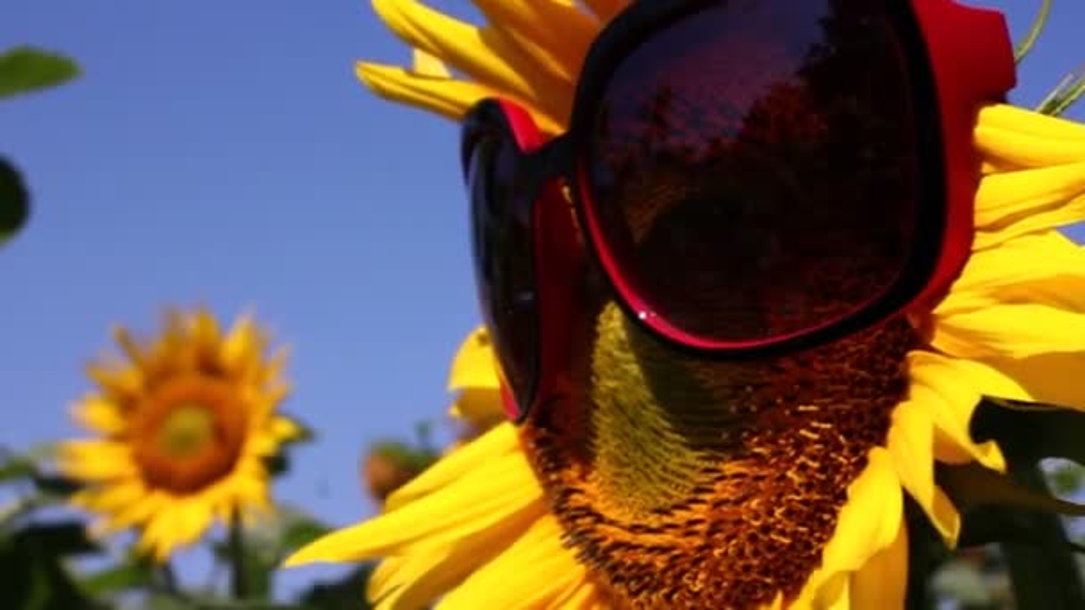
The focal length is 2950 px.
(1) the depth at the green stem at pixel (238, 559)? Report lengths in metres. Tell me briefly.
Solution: Approximately 2.28 m.
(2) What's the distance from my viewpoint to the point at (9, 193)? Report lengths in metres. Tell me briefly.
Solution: About 2.05 m.
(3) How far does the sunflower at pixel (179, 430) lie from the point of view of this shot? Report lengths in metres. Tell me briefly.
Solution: I'd say 2.33 m.
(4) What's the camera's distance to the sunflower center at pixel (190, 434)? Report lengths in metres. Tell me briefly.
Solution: Looks like 2.33 m.
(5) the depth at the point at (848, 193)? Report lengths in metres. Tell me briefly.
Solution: 1.23 m.
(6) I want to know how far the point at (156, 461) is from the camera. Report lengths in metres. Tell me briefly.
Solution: Somewhere near 2.36 m.
